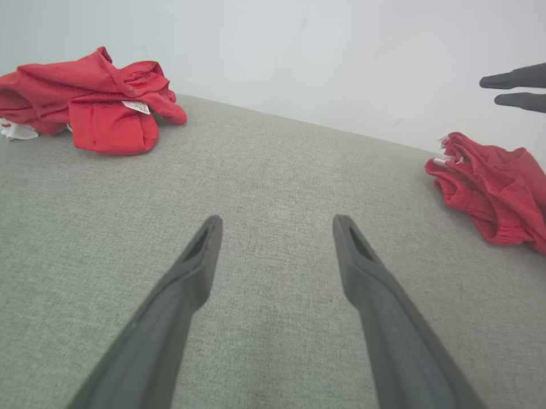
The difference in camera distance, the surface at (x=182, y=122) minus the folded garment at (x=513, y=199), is 102 millimetres.
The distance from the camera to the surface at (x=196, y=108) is 431 millimetres.
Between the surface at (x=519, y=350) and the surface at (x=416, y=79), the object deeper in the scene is the surface at (x=416, y=79).
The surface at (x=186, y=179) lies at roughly 272 millimetres from the camera.
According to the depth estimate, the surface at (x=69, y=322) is 165 millimetres from the camera.
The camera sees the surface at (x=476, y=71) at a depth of 573 millimetres.
